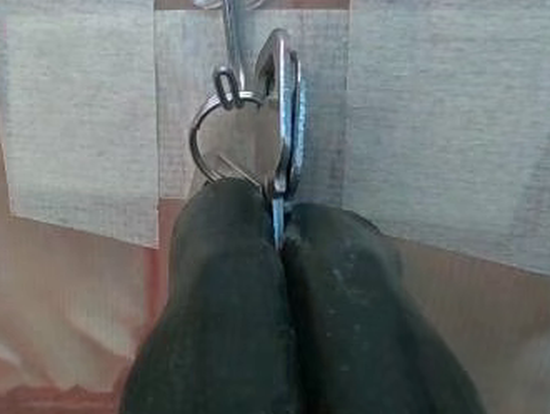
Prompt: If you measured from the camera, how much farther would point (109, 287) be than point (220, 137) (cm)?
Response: Approximately 2.2 cm

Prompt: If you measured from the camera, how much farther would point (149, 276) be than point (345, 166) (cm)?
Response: Approximately 2.1 cm

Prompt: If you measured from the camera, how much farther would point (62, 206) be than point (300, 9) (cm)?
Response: Approximately 2.8 cm

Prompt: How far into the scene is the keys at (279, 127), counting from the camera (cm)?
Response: Approximately 10.8 cm

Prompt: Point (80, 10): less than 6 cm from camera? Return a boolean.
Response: False

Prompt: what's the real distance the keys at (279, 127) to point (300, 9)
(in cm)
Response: Approximately 1.9 cm

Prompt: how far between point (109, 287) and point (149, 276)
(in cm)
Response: Approximately 1.1 cm

